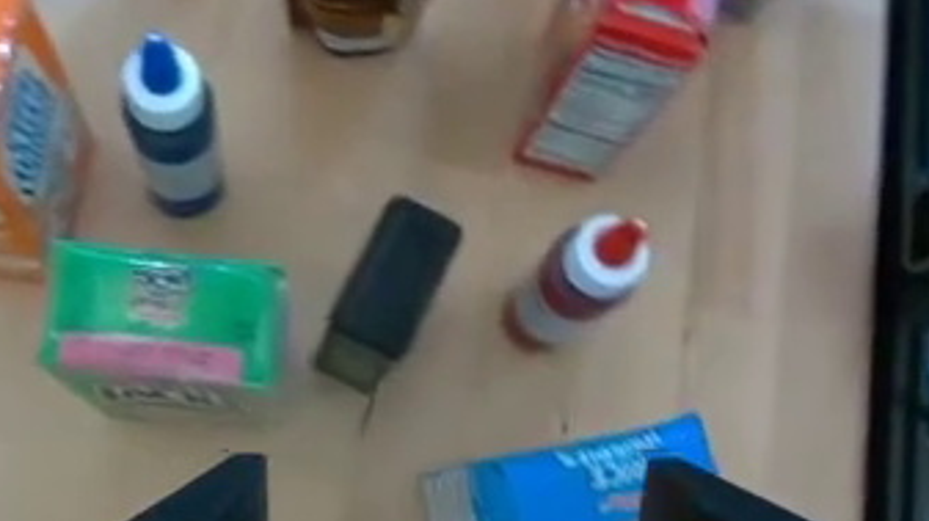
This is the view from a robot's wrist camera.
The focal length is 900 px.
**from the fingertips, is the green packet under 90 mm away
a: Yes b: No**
b

